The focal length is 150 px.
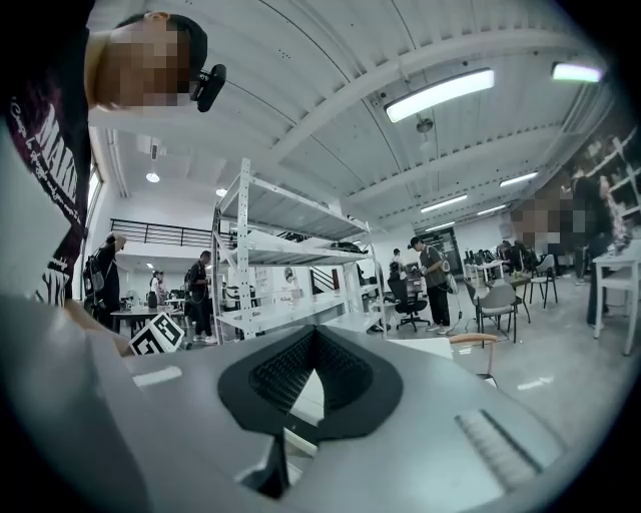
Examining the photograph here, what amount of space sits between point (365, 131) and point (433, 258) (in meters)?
2.225

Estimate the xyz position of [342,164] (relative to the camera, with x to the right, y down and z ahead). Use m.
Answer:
(0.350, -1.408, 2.218)

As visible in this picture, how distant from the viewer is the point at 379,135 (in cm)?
166.6

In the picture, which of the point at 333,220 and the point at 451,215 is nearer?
the point at 333,220

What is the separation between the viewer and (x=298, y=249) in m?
1.022

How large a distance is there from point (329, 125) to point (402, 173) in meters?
1.761

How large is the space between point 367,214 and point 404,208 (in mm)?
1269

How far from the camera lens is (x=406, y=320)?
8.600 ft

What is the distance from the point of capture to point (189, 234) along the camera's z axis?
517.6 cm

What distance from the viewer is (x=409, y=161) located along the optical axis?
2.180m

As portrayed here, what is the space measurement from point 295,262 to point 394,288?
2.107 metres

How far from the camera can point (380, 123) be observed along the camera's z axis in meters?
1.469

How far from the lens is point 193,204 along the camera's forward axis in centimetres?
511.6

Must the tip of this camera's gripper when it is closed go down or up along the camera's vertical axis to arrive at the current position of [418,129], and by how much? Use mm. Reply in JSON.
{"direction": "up", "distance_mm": 1339}

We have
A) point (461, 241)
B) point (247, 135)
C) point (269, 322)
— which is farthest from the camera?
point (461, 241)

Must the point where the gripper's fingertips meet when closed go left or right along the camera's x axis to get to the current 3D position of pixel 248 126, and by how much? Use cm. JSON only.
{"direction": "left", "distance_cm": 79.5}

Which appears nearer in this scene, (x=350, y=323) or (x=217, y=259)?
(x=217, y=259)

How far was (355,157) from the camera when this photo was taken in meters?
2.089

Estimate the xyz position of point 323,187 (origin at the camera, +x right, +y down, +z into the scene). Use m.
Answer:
(0.048, -1.120, 2.500)

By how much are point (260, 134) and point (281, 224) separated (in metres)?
1.145

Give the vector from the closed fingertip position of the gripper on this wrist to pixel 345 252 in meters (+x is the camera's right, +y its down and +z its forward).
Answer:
(0.254, -0.048, 1.387)

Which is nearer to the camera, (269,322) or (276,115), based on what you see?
(269,322)

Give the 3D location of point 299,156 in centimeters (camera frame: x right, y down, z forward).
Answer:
(-28.9, -136.7, 194.2)

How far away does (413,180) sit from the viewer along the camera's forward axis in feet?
8.122

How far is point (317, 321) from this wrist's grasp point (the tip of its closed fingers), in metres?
4.665

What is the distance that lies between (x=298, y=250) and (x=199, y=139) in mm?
1659

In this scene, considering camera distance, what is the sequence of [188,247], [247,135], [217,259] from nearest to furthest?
[217,259]
[247,135]
[188,247]
